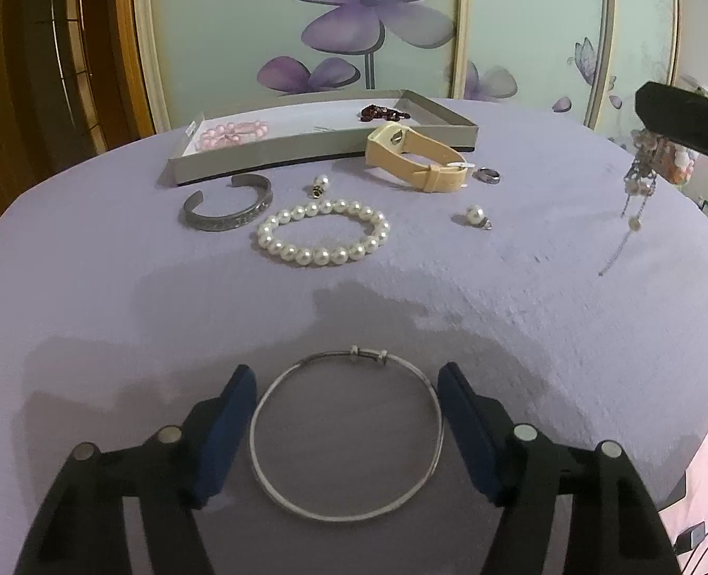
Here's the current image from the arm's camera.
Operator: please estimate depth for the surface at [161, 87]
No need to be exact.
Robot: Roughly 570 mm.
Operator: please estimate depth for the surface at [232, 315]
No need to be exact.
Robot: Roughly 148 mm.
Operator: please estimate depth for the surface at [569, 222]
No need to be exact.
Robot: Roughly 212 mm.
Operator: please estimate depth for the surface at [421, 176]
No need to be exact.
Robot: Roughly 221 mm.
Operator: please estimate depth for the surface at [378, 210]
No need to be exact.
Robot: Roughly 211 mm.
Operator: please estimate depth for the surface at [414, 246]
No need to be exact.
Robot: Roughly 184 mm.
